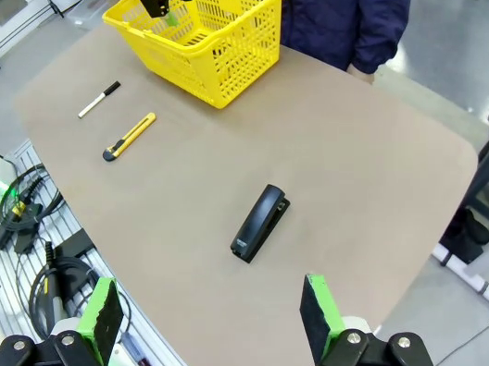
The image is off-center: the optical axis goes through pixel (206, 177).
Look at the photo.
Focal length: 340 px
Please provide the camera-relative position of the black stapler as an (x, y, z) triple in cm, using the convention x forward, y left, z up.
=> (48.2, -9.7, -3.6)
